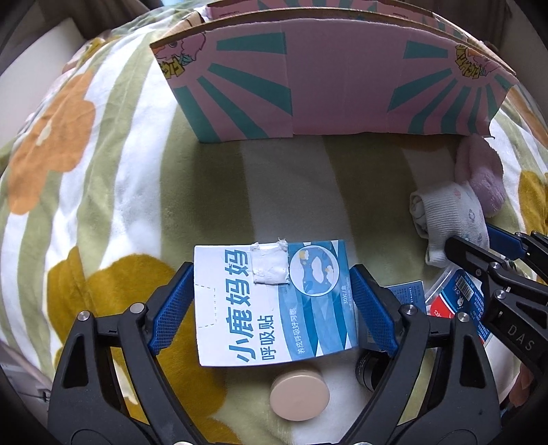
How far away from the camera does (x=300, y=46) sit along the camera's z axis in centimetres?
9.5

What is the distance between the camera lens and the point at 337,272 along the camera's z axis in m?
0.108

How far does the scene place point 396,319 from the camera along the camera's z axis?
2.50 inches

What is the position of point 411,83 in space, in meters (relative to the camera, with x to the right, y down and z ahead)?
(0.098, -0.091, 0.108)

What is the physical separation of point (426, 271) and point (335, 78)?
0.154 metres

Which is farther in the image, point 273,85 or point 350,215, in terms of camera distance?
point 350,215

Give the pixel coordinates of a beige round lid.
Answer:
(300, 394)

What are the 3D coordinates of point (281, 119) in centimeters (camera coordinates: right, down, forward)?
(0.5, -6.8, 15.0)

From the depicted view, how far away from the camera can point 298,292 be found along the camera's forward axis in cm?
10.1

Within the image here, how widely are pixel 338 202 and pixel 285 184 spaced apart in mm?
41

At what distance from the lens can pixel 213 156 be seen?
0.166 m

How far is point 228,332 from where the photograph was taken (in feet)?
0.288

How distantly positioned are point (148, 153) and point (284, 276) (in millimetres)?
170

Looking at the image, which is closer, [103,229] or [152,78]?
[103,229]

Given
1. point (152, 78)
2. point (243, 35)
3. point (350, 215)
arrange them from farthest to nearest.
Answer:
point (152, 78) → point (350, 215) → point (243, 35)

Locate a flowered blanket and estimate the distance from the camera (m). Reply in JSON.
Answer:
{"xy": [103, 192], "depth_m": 0.166}

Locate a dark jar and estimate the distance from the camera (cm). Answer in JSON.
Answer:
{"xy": [368, 371], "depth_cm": 8.6}

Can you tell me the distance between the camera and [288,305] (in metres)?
0.098

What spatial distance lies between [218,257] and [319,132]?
12.2 cm

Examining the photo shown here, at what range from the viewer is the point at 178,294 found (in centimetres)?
8.6
